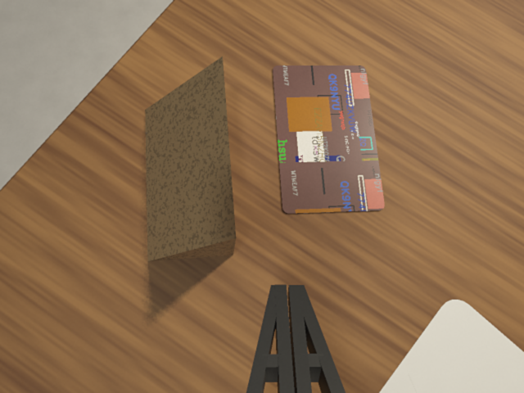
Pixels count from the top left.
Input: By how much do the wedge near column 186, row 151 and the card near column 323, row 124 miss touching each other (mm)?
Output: ~27 millimeters
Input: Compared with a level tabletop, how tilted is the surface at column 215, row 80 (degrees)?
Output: ~48 deg
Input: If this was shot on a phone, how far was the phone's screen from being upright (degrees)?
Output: ~73 deg
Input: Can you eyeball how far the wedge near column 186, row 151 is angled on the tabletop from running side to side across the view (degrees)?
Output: ~85 deg
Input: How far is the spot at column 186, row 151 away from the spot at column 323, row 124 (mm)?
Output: ~80 millimeters
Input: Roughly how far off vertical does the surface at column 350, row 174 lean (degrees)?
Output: ~90 deg
